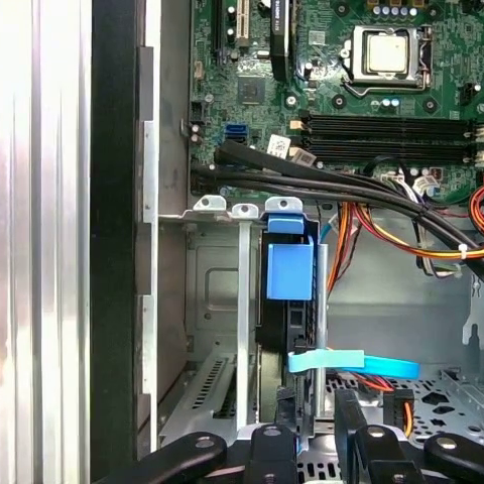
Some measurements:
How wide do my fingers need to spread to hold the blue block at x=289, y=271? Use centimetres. I'd say 2.1 centimetres.
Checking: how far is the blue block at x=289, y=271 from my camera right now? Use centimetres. It's 18.6 centimetres away.
